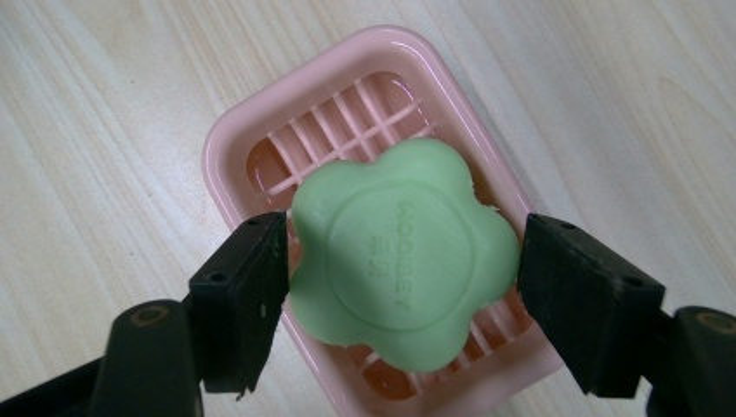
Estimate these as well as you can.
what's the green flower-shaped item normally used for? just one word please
washing

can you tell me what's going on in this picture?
a black two-fingered gripper is positioned around a green, flower-shaped bar of soap. the soap is on a pink slatted dish, which rests on a light wood-look surface.

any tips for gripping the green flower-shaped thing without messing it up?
hold it gently from opposite sides, since it can get slippery when wet and squeezing too hard could dent it.

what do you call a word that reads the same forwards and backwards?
it's called a palindrome, like "level".

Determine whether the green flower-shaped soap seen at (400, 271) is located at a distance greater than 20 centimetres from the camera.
No

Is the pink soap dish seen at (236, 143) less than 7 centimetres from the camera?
No

